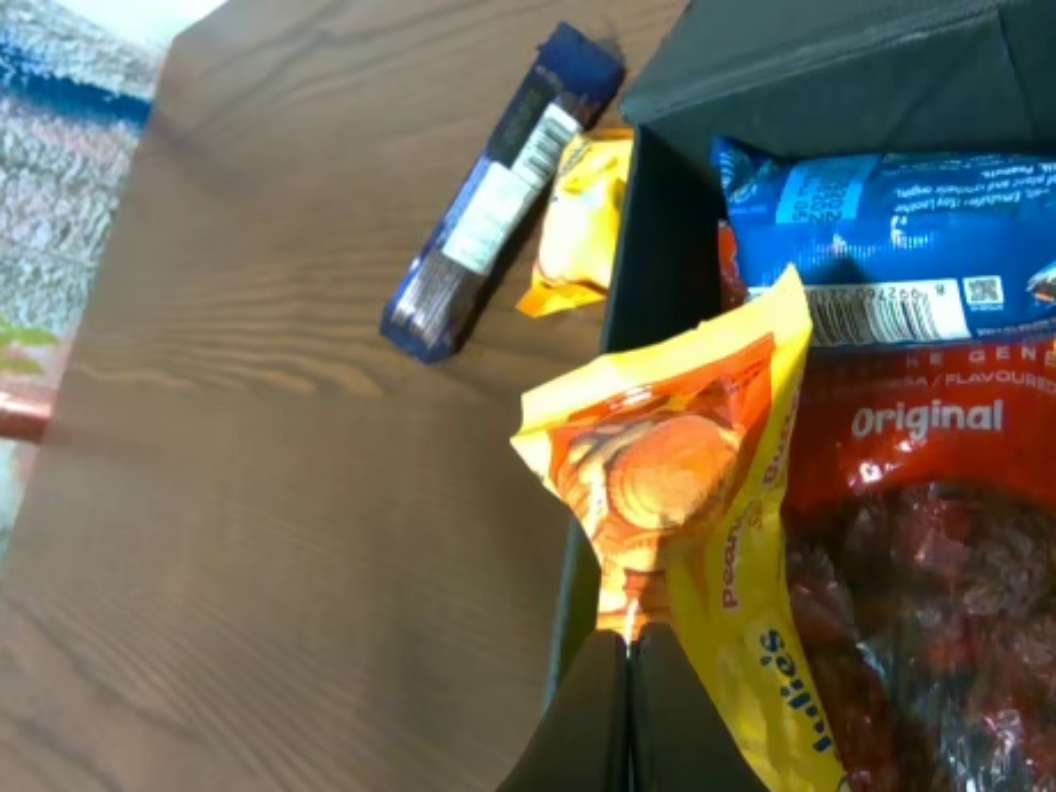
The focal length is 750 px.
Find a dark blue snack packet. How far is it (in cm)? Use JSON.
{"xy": [575, 76], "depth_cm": 28.9}
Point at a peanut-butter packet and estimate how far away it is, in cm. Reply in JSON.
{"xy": [657, 432], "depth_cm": 11.6}
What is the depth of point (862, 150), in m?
0.15
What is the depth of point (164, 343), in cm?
53.5
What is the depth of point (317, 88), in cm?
47.9
